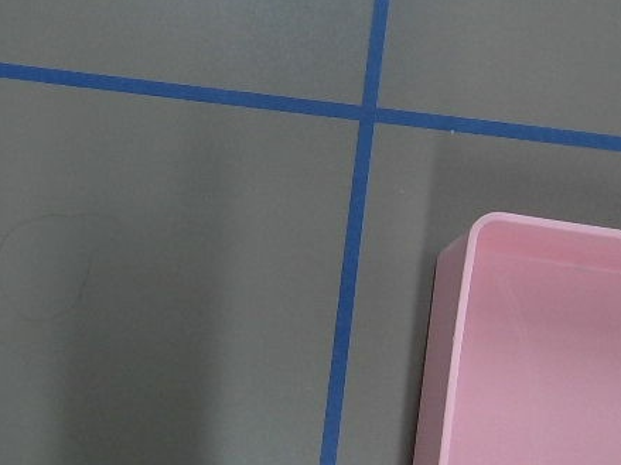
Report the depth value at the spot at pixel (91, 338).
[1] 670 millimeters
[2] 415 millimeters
2
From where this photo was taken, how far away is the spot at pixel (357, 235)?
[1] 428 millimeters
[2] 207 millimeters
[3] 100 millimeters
1
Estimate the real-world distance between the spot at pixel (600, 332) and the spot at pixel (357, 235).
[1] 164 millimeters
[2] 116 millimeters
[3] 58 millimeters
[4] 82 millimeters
1
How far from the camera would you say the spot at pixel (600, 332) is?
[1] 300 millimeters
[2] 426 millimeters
2
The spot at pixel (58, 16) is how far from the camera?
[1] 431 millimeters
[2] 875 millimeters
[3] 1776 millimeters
1
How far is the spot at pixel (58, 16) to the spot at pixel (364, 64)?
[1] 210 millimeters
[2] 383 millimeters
1
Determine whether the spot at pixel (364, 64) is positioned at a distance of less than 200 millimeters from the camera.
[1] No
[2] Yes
1
